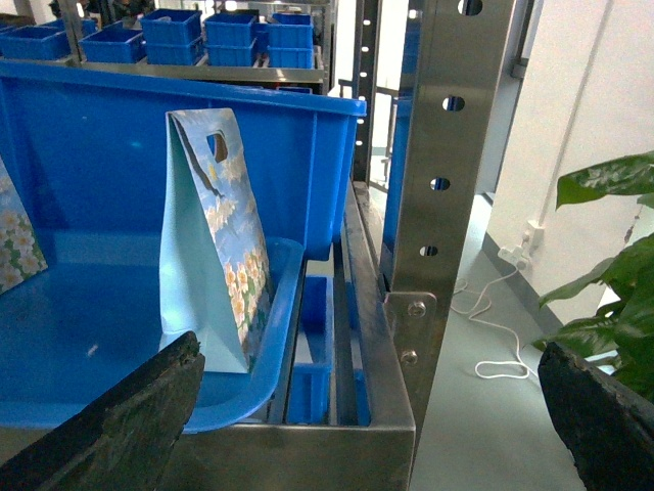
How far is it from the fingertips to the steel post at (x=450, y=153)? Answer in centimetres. 18.4
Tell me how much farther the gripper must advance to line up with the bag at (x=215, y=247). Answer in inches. 4.9
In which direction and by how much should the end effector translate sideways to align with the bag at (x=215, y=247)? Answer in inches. left 3.1
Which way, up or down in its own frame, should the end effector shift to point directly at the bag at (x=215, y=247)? down
